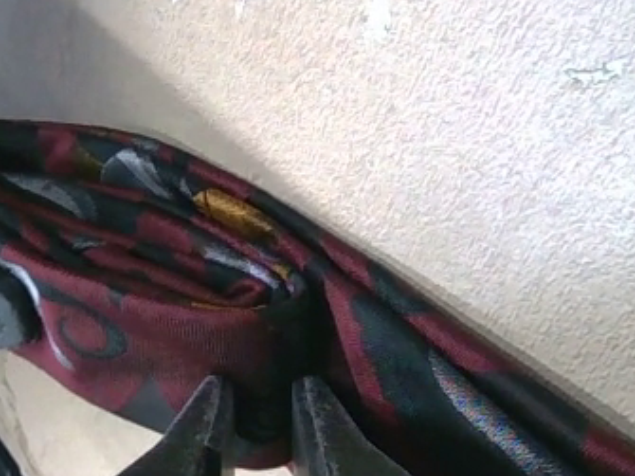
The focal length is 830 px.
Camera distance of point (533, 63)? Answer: 108 millimeters
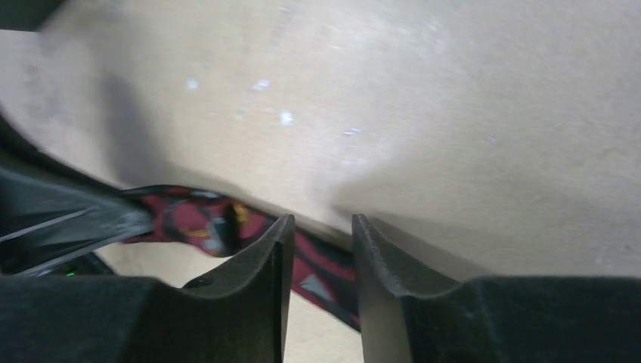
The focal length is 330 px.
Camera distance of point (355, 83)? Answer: 137 millimeters
